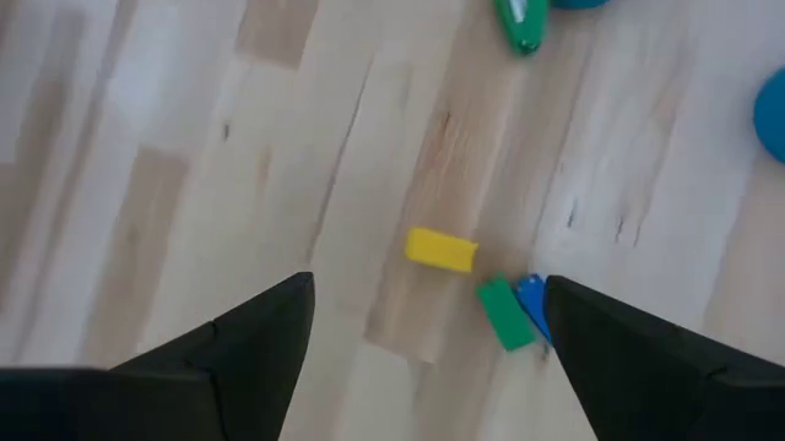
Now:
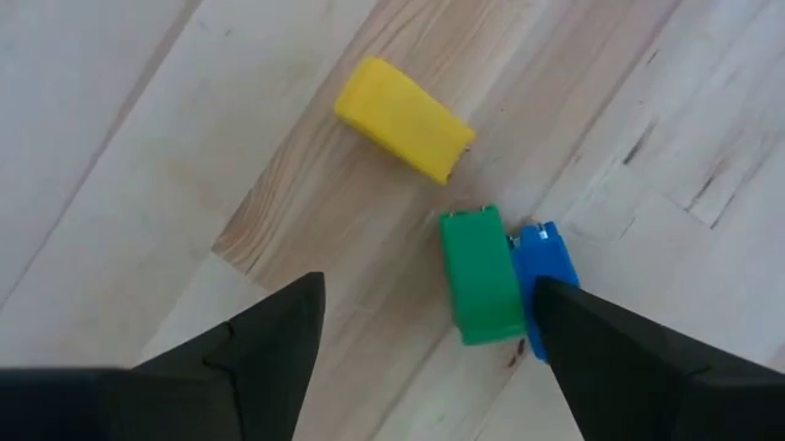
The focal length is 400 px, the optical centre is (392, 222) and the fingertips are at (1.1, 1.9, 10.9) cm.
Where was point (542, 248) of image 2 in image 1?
[533, 288]
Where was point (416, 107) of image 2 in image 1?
[444, 243]
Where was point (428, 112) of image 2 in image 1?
[450, 243]
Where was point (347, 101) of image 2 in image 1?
[410, 253]
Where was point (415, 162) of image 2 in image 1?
[452, 268]
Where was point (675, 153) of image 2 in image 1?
[595, 213]
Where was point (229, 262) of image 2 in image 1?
[375, 342]
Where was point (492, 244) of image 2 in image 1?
[506, 299]
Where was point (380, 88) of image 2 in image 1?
[423, 242]
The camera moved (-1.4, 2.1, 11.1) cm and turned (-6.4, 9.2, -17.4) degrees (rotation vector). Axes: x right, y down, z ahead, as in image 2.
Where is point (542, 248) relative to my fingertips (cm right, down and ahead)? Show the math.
Match in image 1: (533, 288)
Lens distortion: small
With the camera's turn undone = (533, 288) rotated by (6.4, -9.2, 17.4) degrees = (445, 269)
Shift in x = 445 − 542 = -97 px
Pixels from centre = 445 − 392 = 53 px
Depth = (focal length × move right − pixels from centre × move ahead) ÷ shift = (400 × (-1.4) − 53 × 11.1) ÷ (-97) = (-560 − 588.3) ÷ (-97) = -1148.3 ÷ (-97) = 11.8 cm
Right of the camera = (x − centre x) × depth ÷ focal length = (542 − 392) × 11.8 ÷ 400 = 4.4 cm
Down from the camera = (y − centre y) × depth ÷ focal length = (248 − 222) × 11.8 ÷ 400 = 0.8 cm
From the fingertips = (right, down, depth) − fingertips = (4.4, 0.8, 11.8) − (1.1, 1.9, 10.9) = (3.3, -1.1, 0.9) cm
Would closing now pinch that exact spot? maybe
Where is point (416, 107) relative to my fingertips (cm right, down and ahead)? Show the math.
Match in image 1: (444, 243)
Lens distortion: small
With the camera's turn undone = (444, 243) rotated by (6.4, -9.2, 17.4) degrees = (379, 204)
Shift in y = 204 − 107 = 97 px
Pixels from centre = 204 − 222 = -18 px
Depth = (focal length × move down − pixels from centre × move ahead) ÷ shift = (400 × 2.1 − (-18) × 11.1) ÷ 97 = (840 − (-199.8)) ÷ 97 = 1039.8 ÷ 97 = 10.7 cm
Right of the camera = (x − centre x) × depth ÷ focal length = (416 − 392) × 10.7 ÷ 400 = 0.6 cm
Down from the camera = (y − centre y) × depth ÷ focal length = (107 − 222) × 10.7 ÷ 400 = -3.1 cm
From the fingertips = (right, down, depth) − fingertips = (0.6, -3.1, 10.7) − (1.1, 1.9, 10.9) = (-0.5, -5.0, -0.2) cm
Would closing now pinch that exact spot? no
